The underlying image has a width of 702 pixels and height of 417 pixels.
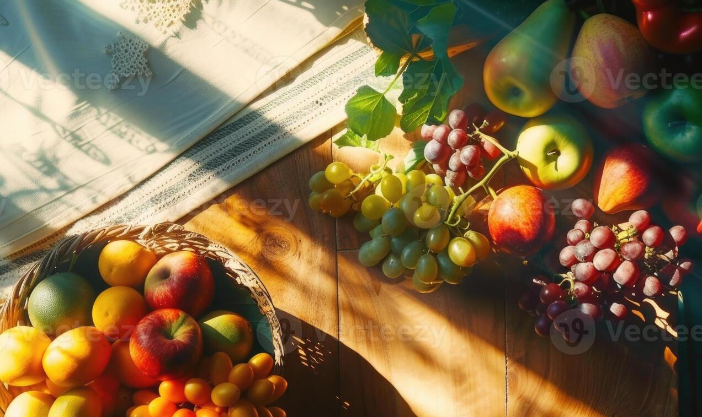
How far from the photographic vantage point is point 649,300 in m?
1.09

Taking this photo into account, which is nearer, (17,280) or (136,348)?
(136,348)

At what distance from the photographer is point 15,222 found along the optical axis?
1.11 meters

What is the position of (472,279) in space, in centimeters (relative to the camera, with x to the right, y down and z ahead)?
(23, 14, 110)

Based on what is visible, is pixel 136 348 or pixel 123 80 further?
pixel 123 80

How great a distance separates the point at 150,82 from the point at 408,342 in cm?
69

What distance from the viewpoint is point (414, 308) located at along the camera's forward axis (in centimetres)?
110

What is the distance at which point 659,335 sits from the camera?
42.8 inches

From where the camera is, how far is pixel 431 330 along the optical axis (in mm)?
1095

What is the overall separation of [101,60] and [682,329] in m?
1.23

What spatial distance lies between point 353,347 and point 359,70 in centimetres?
52

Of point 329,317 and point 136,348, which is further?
point 329,317

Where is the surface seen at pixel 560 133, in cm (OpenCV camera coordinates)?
(35, -12, 96)

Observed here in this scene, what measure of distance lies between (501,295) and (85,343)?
72 centimetres

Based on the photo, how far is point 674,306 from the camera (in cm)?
108

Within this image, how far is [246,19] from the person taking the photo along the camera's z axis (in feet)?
3.64

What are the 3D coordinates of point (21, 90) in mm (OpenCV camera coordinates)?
(-618, -222, 1116)

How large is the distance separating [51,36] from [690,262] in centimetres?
122

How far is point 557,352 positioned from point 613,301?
169mm

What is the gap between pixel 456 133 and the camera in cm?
98

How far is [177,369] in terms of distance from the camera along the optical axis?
2.83 ft
